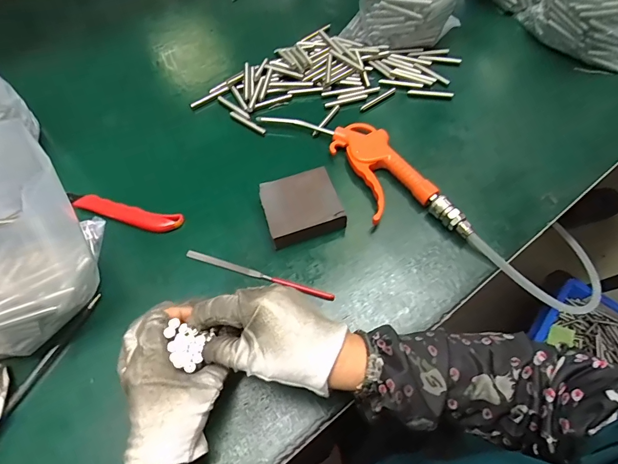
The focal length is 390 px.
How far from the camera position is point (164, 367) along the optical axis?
0.290 m

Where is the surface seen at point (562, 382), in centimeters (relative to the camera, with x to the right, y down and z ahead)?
(17.8, 10.6, 27.1)

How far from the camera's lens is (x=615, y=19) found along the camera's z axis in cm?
48.7

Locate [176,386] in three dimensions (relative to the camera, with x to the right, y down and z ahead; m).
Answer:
(-0.098, 0.115, 0.287)

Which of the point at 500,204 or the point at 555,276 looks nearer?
the point at 500,204

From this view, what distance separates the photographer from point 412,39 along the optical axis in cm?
53.8

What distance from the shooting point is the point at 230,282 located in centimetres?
39.6

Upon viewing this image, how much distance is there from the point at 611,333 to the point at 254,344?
1.096m

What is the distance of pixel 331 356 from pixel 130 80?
493mm

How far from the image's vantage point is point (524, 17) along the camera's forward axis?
596 mm

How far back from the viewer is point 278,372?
274 mm

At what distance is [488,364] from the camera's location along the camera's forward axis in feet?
0.935

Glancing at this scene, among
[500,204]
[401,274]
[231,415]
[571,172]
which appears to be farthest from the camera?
[571,172]

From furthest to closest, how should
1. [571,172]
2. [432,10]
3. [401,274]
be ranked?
[571,172], [432,10], [401,274]

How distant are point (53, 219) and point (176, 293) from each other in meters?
0.135

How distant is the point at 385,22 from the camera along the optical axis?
20.68 inches

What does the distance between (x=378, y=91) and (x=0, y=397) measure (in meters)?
0.521

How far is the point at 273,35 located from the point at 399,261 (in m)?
0.426

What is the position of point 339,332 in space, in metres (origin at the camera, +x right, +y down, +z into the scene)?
(0.023, 0.075, 0.287)

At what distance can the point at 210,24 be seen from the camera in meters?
0.628

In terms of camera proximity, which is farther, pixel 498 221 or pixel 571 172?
pixel 571 172

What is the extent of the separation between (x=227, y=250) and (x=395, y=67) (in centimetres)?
34.9

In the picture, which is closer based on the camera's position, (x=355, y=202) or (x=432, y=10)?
(x=355, y=202)
